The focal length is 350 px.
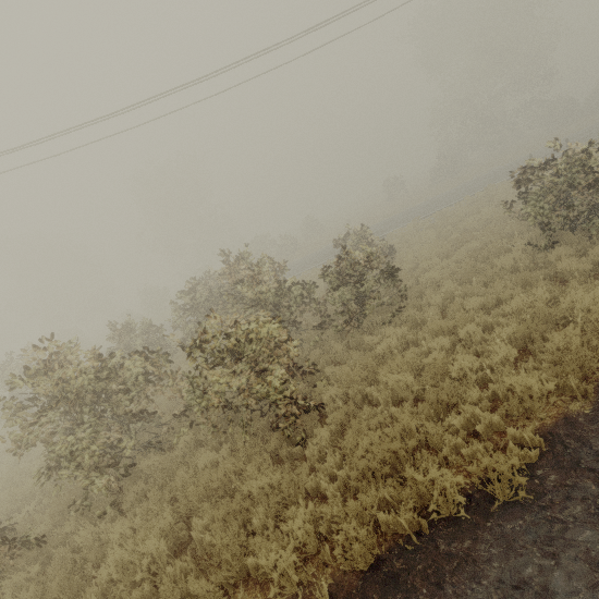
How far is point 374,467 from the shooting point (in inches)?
203

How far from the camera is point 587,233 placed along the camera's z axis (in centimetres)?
976

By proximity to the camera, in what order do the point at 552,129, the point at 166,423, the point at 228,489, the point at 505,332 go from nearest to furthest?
the point at 228,489
the point at 505,332
the point at 166,423
the point at 552,129

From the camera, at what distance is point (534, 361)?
627 centimetres

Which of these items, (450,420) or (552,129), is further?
(552,129)

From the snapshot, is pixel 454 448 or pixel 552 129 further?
pixel 552 129

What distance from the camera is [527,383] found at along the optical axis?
507 cm

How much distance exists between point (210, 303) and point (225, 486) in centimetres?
915

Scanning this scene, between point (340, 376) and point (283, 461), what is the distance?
2065 mm

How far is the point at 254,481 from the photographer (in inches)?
222

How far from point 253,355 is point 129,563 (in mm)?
3794

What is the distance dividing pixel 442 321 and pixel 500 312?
4.59 feet

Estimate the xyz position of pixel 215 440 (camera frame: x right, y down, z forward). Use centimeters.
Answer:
(-183, 306, 757)

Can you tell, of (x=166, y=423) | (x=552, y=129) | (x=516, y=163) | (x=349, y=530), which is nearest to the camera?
(x=349, y=530)

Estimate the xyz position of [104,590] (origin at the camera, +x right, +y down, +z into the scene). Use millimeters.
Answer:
(-3037, 4530, 5444)

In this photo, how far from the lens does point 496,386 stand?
5.85m

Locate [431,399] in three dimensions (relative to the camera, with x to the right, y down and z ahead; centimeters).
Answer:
(222, 167, 583)

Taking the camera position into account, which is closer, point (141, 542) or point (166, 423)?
point (141, 542)

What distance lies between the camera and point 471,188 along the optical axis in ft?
82.7
